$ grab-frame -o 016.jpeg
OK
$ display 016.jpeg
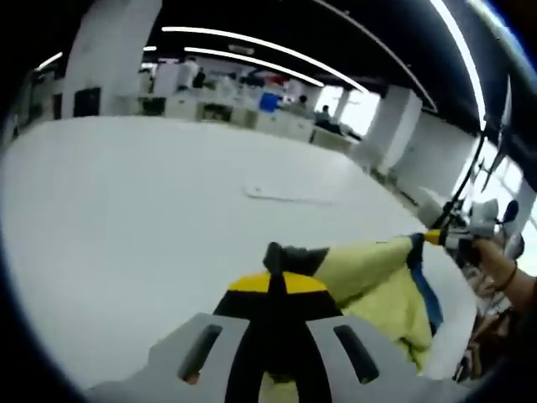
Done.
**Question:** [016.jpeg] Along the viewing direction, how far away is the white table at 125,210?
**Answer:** 21.0cm.

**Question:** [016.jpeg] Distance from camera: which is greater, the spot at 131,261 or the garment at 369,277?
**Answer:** The garment at 369,277.

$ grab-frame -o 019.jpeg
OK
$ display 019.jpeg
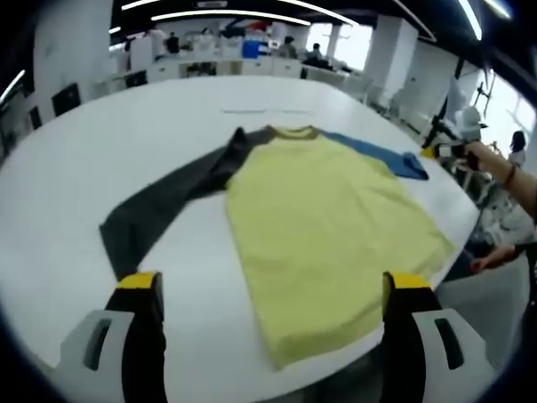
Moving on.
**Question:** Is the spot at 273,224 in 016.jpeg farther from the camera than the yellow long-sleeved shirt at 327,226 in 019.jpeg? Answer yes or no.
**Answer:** Yes.

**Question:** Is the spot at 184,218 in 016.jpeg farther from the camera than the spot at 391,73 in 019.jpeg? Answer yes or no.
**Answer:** No.

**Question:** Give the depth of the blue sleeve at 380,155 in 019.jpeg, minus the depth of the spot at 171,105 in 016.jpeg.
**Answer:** -117.3cm.

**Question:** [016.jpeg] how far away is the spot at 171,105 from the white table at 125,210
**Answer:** 198.6cm.

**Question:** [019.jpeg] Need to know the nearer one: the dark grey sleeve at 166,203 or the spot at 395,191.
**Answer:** The dark grey sleeve at 166,203.

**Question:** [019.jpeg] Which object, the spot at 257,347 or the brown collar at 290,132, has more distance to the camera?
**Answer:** The brown collar at 290,132.

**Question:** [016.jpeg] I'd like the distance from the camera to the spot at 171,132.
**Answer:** 54.1cm.

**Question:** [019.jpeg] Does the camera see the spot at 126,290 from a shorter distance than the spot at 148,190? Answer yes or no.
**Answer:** Yes.

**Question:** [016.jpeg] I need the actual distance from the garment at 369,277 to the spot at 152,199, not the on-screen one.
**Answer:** 35.4cm.

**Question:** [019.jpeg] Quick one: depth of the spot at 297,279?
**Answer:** 18.8cm.

